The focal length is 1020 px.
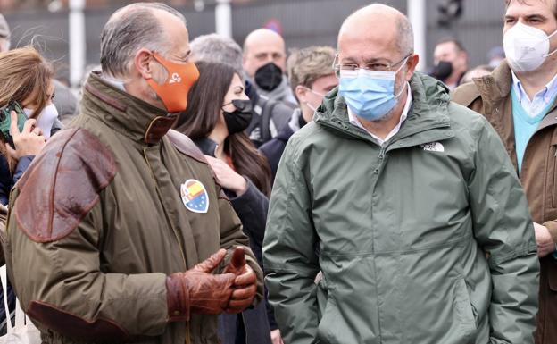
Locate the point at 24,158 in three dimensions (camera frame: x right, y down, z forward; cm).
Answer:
(-116, -6, 465)

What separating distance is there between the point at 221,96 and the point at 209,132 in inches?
8.6

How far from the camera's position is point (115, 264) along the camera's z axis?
3.75 m

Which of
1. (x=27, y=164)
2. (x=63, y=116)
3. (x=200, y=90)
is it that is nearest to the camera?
(x=27, y=164)

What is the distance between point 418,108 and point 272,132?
10.3ft

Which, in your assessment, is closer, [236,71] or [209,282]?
[209,282]

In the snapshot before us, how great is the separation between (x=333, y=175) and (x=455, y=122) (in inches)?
20.9

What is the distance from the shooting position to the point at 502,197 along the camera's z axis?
4.01m

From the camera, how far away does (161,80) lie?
12.9 feet

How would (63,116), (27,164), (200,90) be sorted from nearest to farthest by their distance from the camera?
(27,164)
(200,90)
(63,116)

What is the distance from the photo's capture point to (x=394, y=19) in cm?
412

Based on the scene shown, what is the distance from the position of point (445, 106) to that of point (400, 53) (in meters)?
0.29

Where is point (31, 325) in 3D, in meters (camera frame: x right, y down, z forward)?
(-1.01, 0.63, 4.15)

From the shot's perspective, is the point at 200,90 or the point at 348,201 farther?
the point at 200,90

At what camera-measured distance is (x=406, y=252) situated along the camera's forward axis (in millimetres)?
3951

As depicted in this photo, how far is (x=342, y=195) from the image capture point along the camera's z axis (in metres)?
4.05

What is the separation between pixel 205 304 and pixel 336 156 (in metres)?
0.82

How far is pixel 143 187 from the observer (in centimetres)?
385

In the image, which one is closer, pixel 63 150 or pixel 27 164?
pixel 63 150

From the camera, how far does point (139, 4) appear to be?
159 inches

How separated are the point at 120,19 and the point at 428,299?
5.30 ft

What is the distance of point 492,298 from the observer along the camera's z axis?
13.3 feet

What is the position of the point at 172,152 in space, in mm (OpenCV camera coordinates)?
(-436, -81, 4199)
